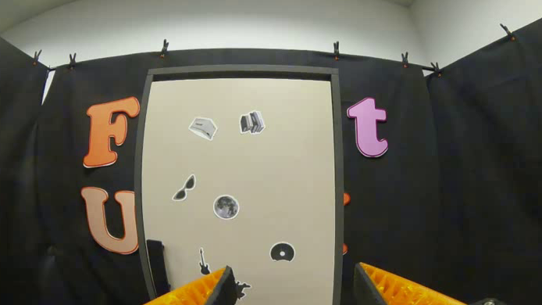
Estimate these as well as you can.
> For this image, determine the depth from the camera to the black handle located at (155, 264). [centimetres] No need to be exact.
~35cm
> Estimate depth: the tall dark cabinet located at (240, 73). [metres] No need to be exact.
~0.41m
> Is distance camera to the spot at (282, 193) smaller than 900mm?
yes
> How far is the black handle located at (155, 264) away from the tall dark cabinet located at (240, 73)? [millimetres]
~395mm
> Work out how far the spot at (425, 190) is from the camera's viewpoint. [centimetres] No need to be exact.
~101cm
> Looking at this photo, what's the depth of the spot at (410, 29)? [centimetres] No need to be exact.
~158cm
